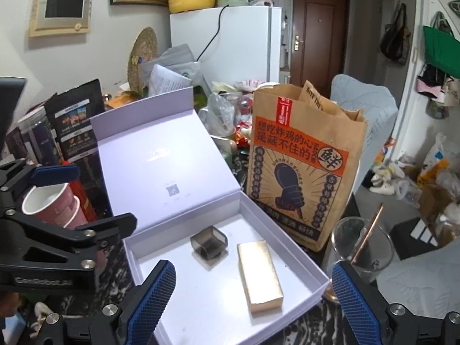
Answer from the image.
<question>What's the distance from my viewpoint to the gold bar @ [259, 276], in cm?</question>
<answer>29.3 cm.</answer>
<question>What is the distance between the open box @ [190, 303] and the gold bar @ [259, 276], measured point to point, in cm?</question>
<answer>11.1 cm.</answer>
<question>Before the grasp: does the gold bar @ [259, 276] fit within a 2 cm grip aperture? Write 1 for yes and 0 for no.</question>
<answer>0</answer>
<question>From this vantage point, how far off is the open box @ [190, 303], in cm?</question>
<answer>29.6 cm.</answer>
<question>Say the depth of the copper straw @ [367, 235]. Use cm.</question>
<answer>27.9 cm.</answer>
